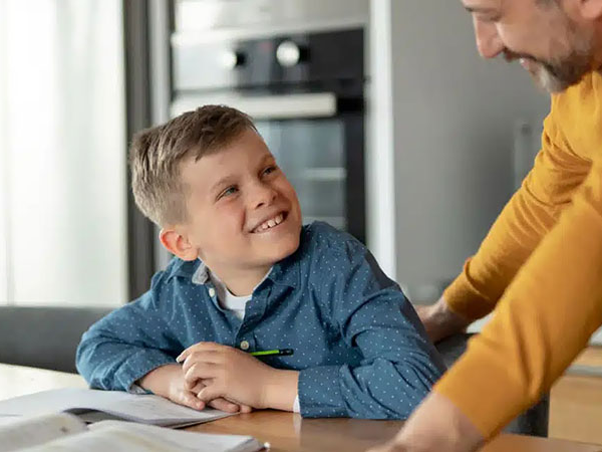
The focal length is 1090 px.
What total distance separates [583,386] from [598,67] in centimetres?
123

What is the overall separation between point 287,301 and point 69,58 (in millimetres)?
2180

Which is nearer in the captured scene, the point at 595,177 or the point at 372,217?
the point at 595,177

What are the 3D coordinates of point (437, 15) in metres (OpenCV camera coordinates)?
(0.32, -0.50, 2.58)

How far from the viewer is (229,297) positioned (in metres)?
1.46

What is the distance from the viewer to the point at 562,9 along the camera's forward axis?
99cm

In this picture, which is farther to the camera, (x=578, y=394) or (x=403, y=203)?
(x=403, y=203)

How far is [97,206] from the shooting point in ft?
11.0

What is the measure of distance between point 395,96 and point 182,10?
853 mm

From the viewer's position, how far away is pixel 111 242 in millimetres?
3314

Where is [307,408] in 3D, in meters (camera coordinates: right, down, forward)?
(0.01, 0.21, 1.24)

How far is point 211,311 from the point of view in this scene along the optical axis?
1.44m

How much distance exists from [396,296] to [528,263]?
0.52 meters

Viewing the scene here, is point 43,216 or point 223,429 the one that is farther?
point 43,216

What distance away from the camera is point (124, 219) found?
329 cm

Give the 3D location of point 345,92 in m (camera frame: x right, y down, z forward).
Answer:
(0.12, -0.35, 2.83)

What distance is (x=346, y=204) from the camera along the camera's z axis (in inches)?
111

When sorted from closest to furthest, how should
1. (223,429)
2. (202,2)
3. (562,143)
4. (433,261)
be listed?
(223,429)
(562,143)
(433,261)
(202,2)

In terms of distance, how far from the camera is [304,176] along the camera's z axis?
2.95 m

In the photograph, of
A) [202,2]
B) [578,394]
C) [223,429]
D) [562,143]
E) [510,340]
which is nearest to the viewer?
[510,340]

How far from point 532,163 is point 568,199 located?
995mm

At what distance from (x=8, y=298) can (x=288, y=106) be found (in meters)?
1.30

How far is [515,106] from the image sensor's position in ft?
8.32
